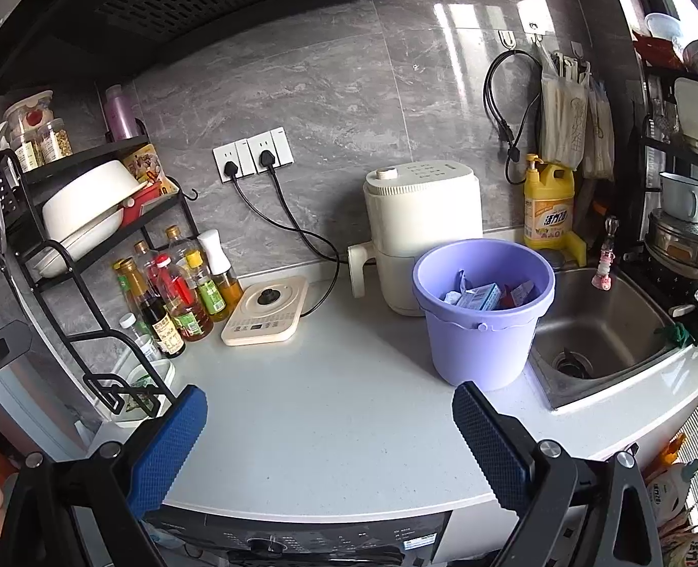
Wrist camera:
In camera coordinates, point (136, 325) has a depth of 58.0 centimetres.
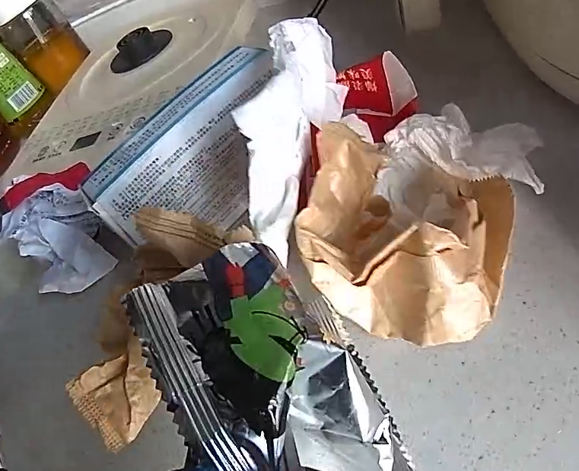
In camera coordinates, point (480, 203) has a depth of 17.6 centimetres.
